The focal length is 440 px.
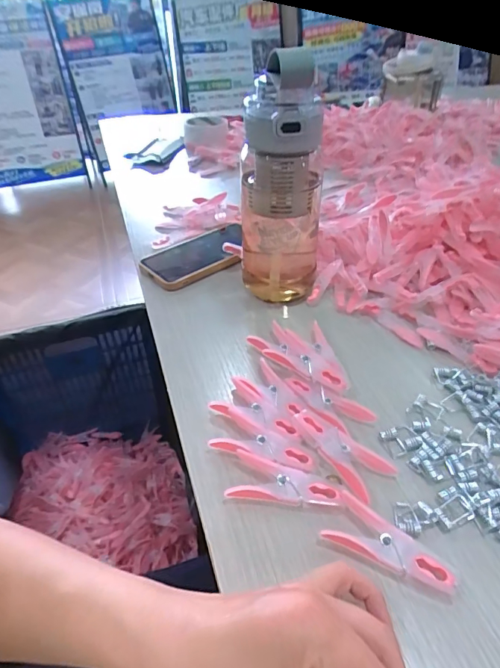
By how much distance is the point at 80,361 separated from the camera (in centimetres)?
108.2

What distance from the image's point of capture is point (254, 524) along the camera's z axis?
0.30 m

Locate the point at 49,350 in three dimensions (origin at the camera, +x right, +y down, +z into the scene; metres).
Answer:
(-0.470, 0.038, 1.039)

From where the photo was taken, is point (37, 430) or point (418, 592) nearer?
point (418, 592)

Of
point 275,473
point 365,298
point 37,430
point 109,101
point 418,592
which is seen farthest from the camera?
point 109,101

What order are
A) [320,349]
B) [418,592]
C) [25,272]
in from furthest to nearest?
[25,272] > [320,349] > [418,592]

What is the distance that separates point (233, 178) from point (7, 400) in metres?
0.78

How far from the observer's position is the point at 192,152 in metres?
0.83

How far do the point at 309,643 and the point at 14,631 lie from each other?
0.17 metres

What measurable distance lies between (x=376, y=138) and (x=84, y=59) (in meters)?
2.29

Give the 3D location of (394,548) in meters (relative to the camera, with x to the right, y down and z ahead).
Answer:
(0.088, 0.131, 0.271)

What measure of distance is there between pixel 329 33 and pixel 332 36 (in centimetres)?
3.6

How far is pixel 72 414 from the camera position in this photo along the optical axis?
3.834ft

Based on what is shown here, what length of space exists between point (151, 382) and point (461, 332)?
0.89 meters

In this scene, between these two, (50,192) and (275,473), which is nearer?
(275,473)

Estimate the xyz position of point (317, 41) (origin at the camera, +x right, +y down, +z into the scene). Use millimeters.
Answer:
(174, -751, 1139)

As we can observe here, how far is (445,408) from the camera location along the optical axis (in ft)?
1.18

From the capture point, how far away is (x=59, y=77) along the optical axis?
2.42 metres

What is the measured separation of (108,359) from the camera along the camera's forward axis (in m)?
1.09

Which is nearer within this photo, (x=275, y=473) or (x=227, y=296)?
(x=275, y=473)

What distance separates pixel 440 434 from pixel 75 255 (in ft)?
6.20

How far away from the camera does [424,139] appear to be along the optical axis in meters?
0.73

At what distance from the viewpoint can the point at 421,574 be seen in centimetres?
25.7
